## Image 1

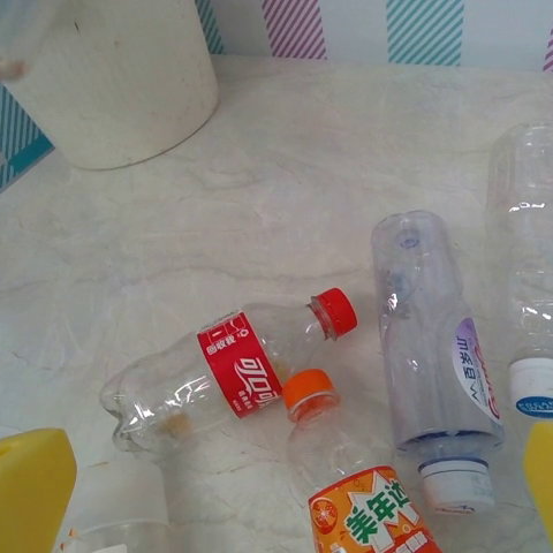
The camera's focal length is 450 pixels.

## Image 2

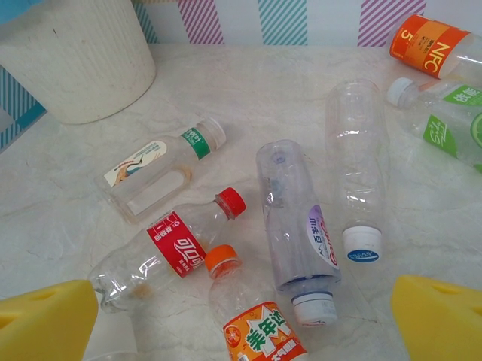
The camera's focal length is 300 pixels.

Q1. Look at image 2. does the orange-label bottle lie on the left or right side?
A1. right

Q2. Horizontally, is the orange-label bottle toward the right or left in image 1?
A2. right

